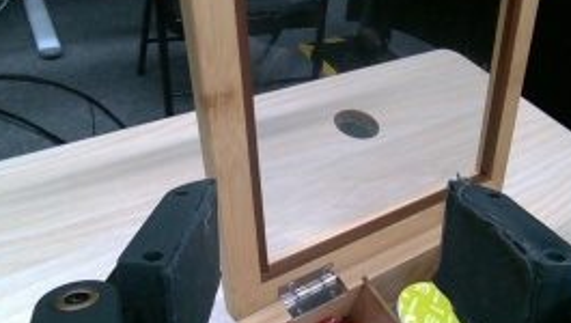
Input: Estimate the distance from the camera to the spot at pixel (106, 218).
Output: Around 37.1 cm.
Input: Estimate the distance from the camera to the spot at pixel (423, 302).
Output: Around 26.8 cm.
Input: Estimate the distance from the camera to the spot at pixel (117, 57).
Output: Around 165.1 cm.
